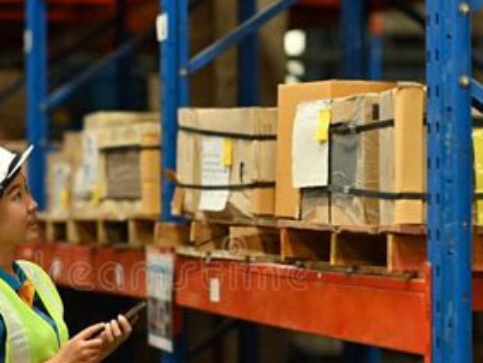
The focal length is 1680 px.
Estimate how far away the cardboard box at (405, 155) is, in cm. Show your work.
Endpoints: (403, 83), (402, 225)
True span ~ 38.7 cm
Span in the image = sqrt((403 - 402)**2 + (225 - 83)**2) = 142 px
Distance = focal length * true span / span in the image = 1680 * 38.7 / 142 = 457.9 cm
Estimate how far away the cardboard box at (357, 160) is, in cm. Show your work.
Endpoints: (354, 96), (353, 226)
True span ~ 38.0 cm
Span in the image = sqrt((354 - 353)**2 + (226 - 96)**2) = 130 px
Distance = focal length * true span / span in the image = 1680 * 38.0 / 130 = 491.1 cm
